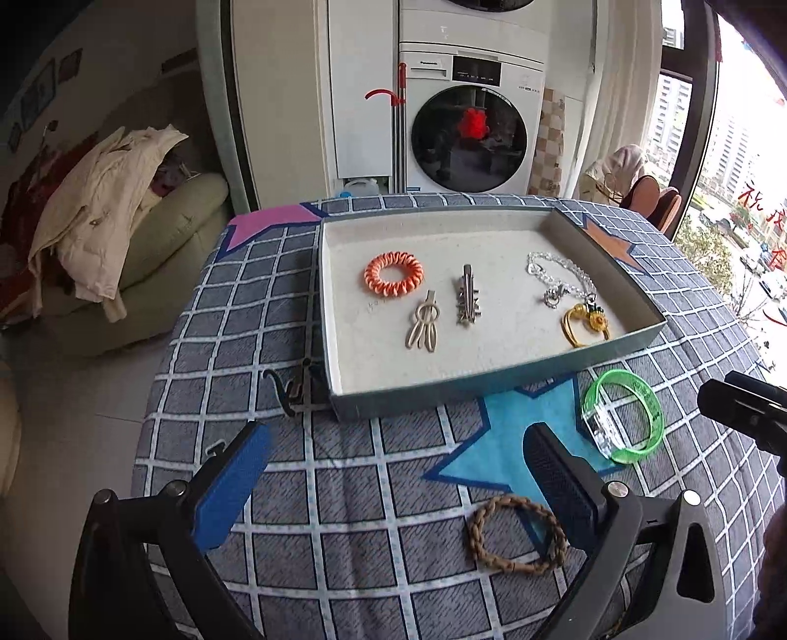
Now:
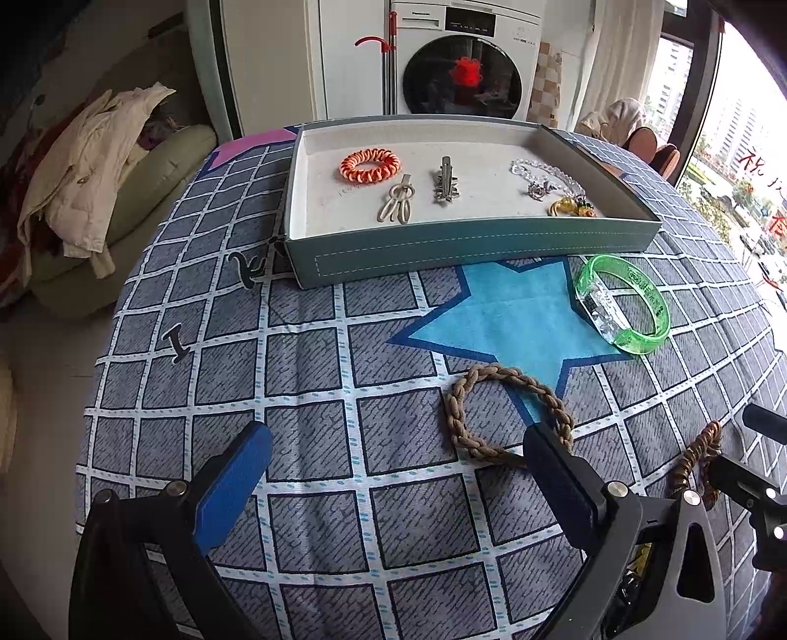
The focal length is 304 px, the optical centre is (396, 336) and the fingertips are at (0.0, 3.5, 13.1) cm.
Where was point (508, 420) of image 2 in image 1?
[517, 537]
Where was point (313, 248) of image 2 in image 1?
[354, 400]
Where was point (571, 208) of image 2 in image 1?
[583, 314]
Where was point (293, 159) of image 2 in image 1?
[317, 259]
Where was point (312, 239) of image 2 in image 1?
[354, 394]
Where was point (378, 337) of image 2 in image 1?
[413, 473]
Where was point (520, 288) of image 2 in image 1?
[533, 416]
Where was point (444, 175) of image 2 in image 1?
[466, 288]
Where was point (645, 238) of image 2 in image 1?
[649, 337]
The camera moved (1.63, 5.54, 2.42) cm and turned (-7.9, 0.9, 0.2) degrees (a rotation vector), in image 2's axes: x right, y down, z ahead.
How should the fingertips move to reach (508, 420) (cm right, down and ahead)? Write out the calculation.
In image 1: (517, 537)
Lens distortion: too large to triangulate
Depth by eye: about 12.5 cm
Right of the camera: about 5.0 cm
Down from the camera: about 3.7 cm
From the fingertips = (right, down, depth) - fingertips = (5.0, 3.7, 12.5) - (0.0, 3.5, 13.1) = (5.0, 0.2, -0.6) cm
Between the fingers? maybe
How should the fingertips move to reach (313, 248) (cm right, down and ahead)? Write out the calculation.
In image 1: (354, 400)
Lens distortion: small
Corrected for the turn = (354, 400) rotated by (7.9, -0.9, -0.2) degrees = (350, 357)
Parallax in y = 357 - 248 = 109 px
Pixels from centre = 357 - 336 = 21 px
Depth = (focal length * move down - pixels from centre * move ahead) / parallax = (304 * 5.54 - 21 * 2.42) / 109 = (1684.16 - 50.82) / 109 = 1633.34 / 109 = 15.0 cm
Right of the camera: about -4.3 cm
Down from the camera: about -4.6 cm
From the fingertips = (right, down, depth) - fingertips = (-4.3, -4.6, 15.0) - (0.0, 3.5, 13.1) = (-4.3, -8.1, 1.9) cm
Between the fingers? no
